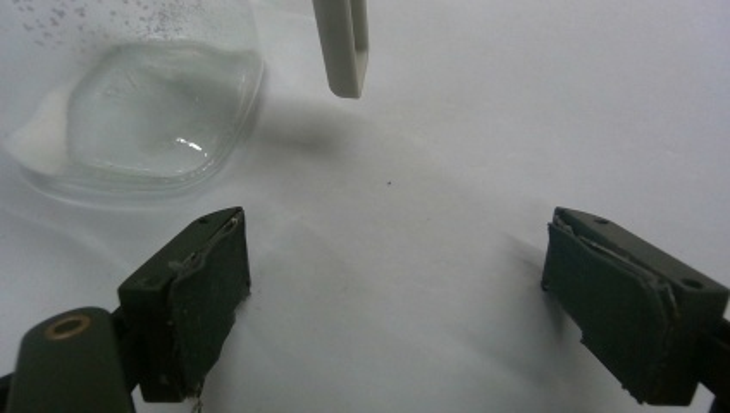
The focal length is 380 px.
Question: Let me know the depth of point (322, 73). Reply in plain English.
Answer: 14.1 cm.

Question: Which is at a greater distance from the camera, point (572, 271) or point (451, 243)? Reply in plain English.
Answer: I'd go with point (451, 243).

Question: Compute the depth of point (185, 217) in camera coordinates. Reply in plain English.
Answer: Its depth is about 11.2 cm.

